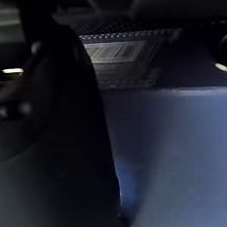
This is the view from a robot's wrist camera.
the depth at the point at (87, 206)? (in m) Leave out the unit.
Answer:
0.066
What is the distance between the camera and the point at (180, 84)? (in m) Leave out the unit.
Answer:
0.066
am i right that the point at (103, 213) is further from camera than the point at (170, 213)
Answer:
No.
How far apart are the point at (79, 185) and the point at (143, 135) in real space, point to point? (in m) Leave out the unit.
Answer:
0.022
